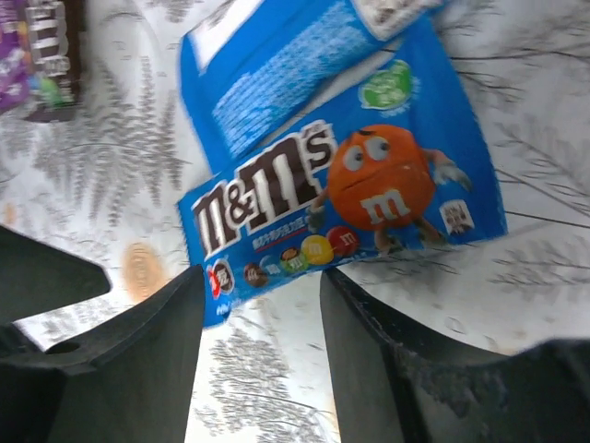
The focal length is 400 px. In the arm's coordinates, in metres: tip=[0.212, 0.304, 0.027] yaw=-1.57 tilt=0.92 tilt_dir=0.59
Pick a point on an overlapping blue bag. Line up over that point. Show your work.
Overlapping blue bag: at (370, 185)
Going straight down, the gripper lands at: (261, 275)
Offset right in the picture ≈ 0.042 m
Offset up in the picture ≈ 0.035 m
Picture right, in the arm's axes = (cos(yaw), sin(yaw)) = (cos(-1.57), sin(-1.57)) = (0.001, -1.000)
Picture up, in the arm's axes = (-sin(yaw), cos(yaw)) = (1.000, 0.001)
Move = offset right * picture right + offset up * picture up = 0.042 * (0.001, -1.000) + 0.035 * (1.000, 0.001) = (0.035, -0.042) m
New position = tip + move = (0.212, 0.304) + (0.035, -0.042) = (0.247, 0.262) m
Distance to move = sqrt(0.035^2 + (-0.042)^2) = 0.055 m
Lined up before moving (within 0.02 m)? 0.055 >= 0.02, so no
